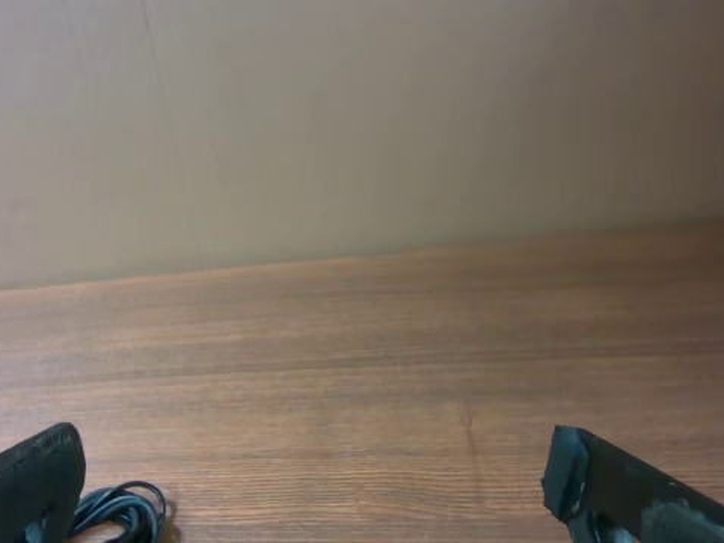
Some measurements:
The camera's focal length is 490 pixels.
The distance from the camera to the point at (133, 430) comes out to 37.3 centimetres.
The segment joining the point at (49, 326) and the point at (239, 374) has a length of 27.8 centimetres.
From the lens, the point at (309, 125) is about 57.0 centimetres away.
